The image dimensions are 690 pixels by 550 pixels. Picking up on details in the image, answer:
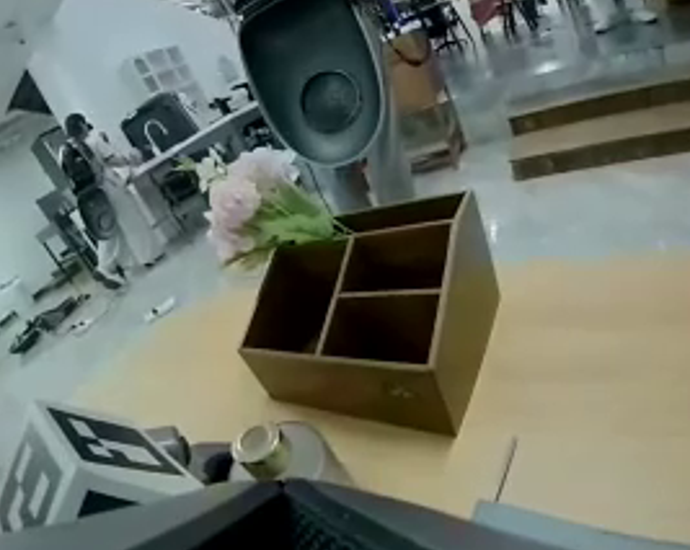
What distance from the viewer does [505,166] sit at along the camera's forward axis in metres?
1.753

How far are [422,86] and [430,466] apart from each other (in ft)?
6.276

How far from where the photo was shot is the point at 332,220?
362 mm

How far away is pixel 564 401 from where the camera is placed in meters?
0.249

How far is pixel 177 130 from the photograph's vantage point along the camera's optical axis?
3.345 m

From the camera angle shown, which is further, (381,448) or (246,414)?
(246,414)

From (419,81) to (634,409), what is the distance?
1.894 meters

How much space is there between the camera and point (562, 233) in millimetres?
1179

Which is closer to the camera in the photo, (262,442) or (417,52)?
(262,442)

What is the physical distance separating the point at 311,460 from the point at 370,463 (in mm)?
82

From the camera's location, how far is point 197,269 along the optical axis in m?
2.384

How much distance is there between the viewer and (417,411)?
265 mm

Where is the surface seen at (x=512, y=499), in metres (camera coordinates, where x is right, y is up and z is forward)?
(0.103, -0.130, 0.207)

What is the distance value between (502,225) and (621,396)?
121.7cm

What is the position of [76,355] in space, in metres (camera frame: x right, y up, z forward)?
(-1.665, -0.499, 2.054)

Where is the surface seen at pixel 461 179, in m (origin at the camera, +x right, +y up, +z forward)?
(0.553, 0.450, 1.824)

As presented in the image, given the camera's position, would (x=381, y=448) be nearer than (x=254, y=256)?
Yes

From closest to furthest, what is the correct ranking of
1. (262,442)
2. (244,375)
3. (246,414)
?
(262,442), (246,414), (244,375)

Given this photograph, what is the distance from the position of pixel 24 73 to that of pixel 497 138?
4.921 metres

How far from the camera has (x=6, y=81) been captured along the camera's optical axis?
10.382 feet

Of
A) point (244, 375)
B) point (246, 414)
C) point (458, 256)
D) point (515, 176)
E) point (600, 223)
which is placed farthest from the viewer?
point (515, 176)

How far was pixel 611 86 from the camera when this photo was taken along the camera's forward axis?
1.528 metres

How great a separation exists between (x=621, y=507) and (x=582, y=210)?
1272 millimetres
